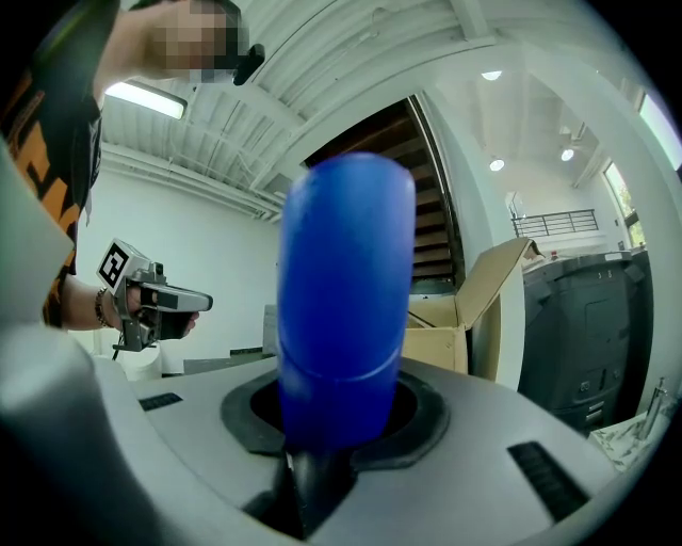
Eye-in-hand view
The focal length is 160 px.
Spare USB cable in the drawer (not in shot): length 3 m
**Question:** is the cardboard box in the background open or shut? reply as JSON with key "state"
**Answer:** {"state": "open"}

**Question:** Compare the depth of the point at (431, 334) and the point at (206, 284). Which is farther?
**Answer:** That's the point at (206, 284).

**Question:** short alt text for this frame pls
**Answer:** Fisheye wrist view of a blue cylindrical object, person holding a gripper device at left

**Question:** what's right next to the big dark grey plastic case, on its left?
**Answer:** a white pillar

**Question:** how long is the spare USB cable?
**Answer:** 3 m

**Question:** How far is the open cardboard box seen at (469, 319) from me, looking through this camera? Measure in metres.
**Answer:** Looks like 0.33 m.

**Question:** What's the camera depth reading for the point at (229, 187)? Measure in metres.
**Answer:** Looks like 1.82 m.

